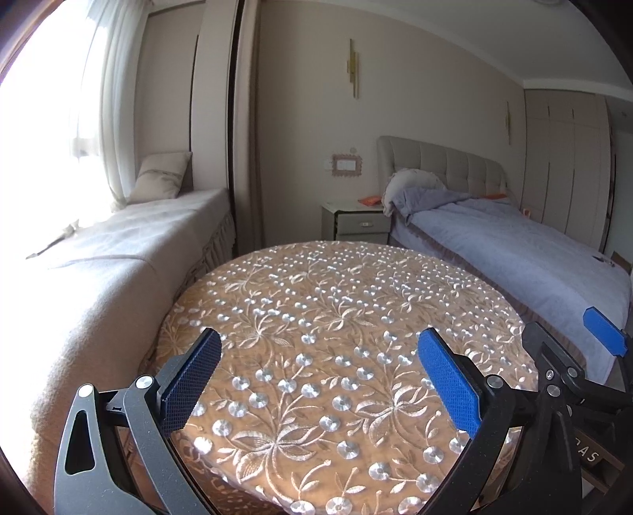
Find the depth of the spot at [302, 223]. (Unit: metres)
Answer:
2.10
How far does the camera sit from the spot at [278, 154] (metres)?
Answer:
1.81
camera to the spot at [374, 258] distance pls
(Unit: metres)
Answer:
0.69
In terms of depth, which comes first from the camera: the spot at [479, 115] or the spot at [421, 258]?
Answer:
spot at [421, 258]
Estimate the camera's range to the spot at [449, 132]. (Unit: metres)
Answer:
2.01
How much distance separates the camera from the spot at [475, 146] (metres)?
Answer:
2.12
